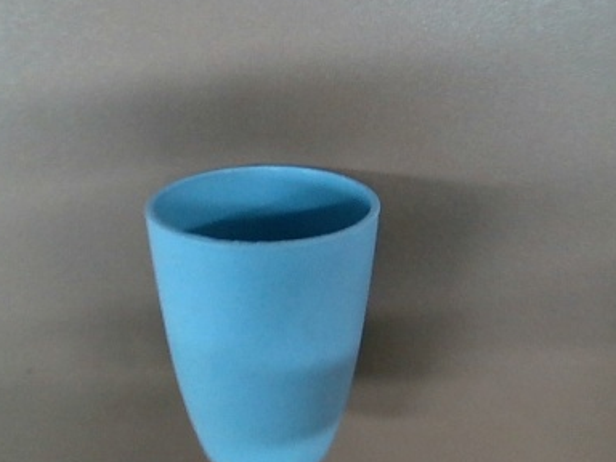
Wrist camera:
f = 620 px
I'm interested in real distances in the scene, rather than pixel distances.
Prompt: how far between the point at (347, 117) and the point at (281, 323)
Response: Roughly 8.7 cm.

Prompt: I want the one farther from the camera, the point at (361, 310) or the point at (514, 416).
Response: The point at (514, 416).

Prompt: Figure out whether the point at (470, 89) or the point at (281, 323) is nearer the camera.
Response: The point at (281, 323).

Prompt: Taking depth into account, what's the distance between the point at (299, 225) and the point at (514, 416)?
Response: Roughly 12.5 cm.

